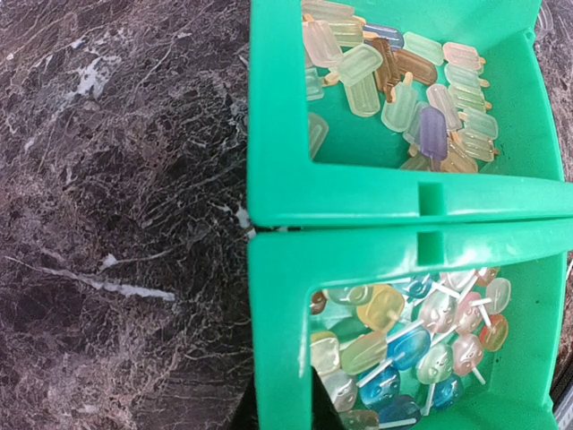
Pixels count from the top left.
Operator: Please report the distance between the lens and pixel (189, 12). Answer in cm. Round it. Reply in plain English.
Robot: I'd say 17 cm.
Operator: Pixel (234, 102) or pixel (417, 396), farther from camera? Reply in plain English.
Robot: Pixel (234, 102) lies farther out.
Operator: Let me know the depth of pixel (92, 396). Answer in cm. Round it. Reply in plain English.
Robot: 14 cm or so.
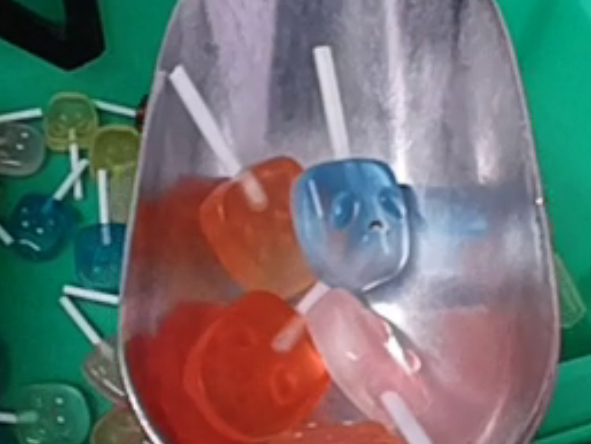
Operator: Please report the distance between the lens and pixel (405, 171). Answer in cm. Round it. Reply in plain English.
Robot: I'd say 12 cm.
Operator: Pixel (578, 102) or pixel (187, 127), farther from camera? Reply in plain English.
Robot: Pixel (578, 102) lies farther out.
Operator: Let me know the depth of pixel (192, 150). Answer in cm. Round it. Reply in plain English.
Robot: 12 cm or so.
